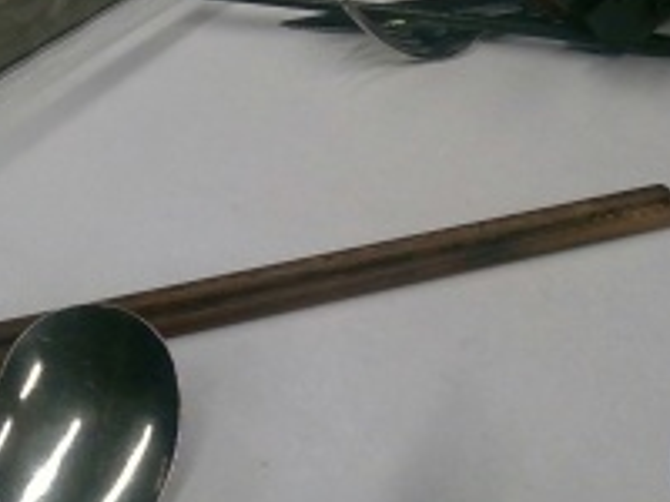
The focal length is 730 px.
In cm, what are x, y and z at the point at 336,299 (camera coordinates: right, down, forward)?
(0.0, 1.2, 18.5)

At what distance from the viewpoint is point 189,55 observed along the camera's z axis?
25.0 cm

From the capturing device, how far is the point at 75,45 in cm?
24.2

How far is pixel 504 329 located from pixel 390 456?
0.167 feet

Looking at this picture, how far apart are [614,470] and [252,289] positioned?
0.092 meters

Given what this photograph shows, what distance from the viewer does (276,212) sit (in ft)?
0.667

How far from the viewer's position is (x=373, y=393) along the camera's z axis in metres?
0.167

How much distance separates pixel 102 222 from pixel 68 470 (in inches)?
3.06

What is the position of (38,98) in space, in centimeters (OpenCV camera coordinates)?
(-9.2, -4.7, 21.9)

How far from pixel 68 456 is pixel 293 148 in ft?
0.404

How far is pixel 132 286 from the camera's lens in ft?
0.576

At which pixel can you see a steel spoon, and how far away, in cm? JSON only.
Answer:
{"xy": [82, 433], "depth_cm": 13.1}

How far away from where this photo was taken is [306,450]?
0.504 ft

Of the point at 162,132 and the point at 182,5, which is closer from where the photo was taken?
the point at 162,132

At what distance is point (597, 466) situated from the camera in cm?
16.6

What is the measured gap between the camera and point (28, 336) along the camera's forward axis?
13.7cm

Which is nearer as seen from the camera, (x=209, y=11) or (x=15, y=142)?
(x=15, y=142)

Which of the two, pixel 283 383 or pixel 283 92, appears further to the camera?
pixel 283 92
